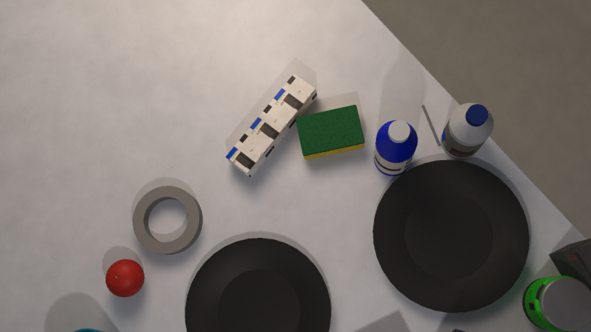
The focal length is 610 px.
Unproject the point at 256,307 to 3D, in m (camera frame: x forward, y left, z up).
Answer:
(0.981, 0.063, -0.229)

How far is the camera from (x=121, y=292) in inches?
37.92

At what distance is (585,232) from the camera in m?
1.779

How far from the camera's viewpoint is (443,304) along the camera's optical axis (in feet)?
3.094

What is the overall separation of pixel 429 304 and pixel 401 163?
0.737ft

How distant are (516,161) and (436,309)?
40.84 inches

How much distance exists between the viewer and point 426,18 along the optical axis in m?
1.973

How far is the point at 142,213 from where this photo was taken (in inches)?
39.89

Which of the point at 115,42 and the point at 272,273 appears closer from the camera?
the point at 272,273

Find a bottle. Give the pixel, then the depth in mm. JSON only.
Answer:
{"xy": [394, 147], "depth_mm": 875}

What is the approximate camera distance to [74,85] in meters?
1.103

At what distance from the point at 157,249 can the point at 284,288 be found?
218mm

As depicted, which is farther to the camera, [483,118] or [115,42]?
[115,42]

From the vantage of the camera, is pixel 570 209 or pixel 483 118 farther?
pixel 570 209

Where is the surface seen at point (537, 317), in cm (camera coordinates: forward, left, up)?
(88.0, -35.1, -22.0)

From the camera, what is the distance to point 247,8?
1103 mm

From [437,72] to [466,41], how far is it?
0.142 m

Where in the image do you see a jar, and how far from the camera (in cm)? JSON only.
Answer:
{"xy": [558, 304], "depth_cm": 85.0}

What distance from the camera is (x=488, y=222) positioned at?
0.975 metres
